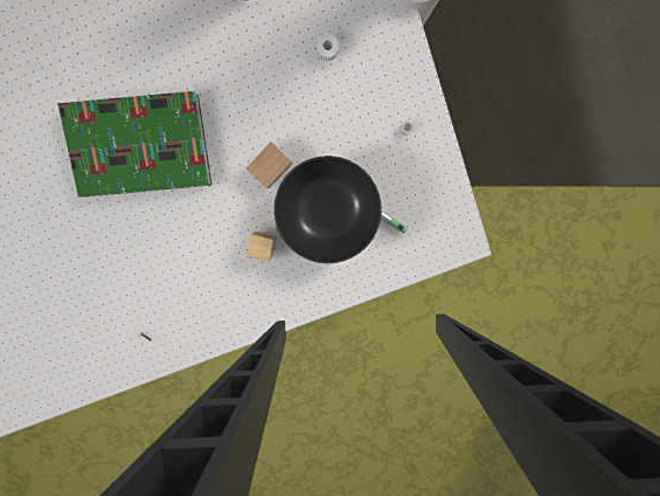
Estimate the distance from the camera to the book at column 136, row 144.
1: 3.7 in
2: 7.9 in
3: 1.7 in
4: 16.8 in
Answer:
4
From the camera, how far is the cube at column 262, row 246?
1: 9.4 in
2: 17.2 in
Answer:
2
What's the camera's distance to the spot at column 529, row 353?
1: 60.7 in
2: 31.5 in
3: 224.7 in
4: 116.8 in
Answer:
1
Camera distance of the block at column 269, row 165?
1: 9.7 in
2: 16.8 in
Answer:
2
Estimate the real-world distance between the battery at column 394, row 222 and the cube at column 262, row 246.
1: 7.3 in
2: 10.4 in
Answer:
1
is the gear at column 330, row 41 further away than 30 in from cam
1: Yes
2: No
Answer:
2
